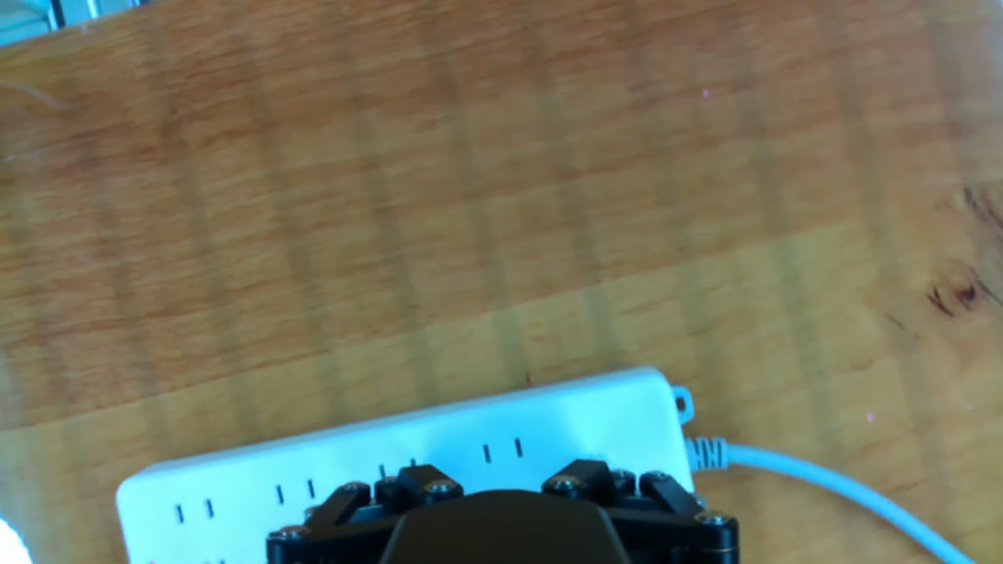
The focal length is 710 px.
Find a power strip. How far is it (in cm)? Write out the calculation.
Location: (204, 503)
Edges: (121, 518), (681, 427)
Span in the image = √((681 − 121)² + (518 − 427)²) = 567 px
Actual span ≈ 22.4 cm
Distance = focal length × actual span ÷ span in the image = 710 × 22.4 ÷ 567 = 28.0 cm
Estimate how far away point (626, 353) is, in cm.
29.7
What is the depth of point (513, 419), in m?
0.273
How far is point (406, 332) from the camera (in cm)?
30.2
